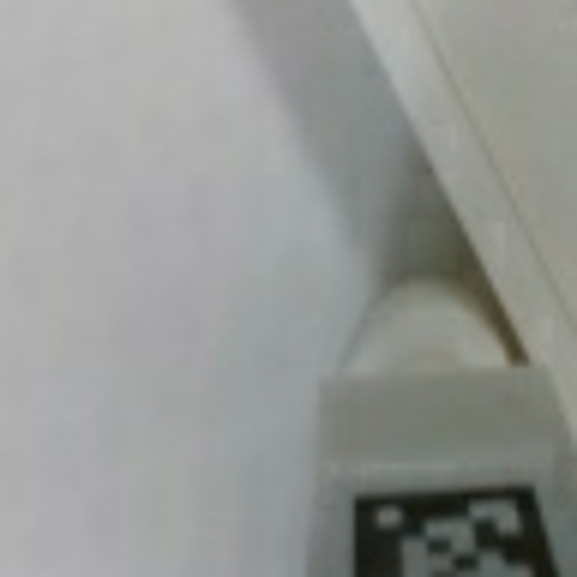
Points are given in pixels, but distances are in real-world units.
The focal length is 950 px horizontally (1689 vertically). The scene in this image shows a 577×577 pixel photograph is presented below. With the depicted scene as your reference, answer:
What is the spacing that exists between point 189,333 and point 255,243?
0.015 m

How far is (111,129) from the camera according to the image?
170 millimetres

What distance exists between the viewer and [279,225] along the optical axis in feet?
0.546

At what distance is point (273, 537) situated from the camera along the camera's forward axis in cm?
17.0

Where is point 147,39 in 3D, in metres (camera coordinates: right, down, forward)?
(-0.024, -0.024, 0.168)

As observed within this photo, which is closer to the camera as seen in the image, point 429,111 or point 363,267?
point 429,111

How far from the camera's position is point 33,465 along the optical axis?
175 mm

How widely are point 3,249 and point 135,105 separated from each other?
2.7cm

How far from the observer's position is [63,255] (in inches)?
6.77

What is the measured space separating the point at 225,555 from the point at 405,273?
4.3 cm

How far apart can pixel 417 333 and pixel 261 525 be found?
0.124ft

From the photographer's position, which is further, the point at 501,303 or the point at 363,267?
the point at 363,267

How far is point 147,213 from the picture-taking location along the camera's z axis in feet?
0.556

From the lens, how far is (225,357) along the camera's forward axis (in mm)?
169

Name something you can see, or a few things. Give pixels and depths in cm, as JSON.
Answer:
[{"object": "leg", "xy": [435, 327], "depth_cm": 14.8}]

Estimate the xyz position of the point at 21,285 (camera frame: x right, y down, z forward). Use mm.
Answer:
(-46, 0, 173)

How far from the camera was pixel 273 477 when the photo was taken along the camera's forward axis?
16.9 cm
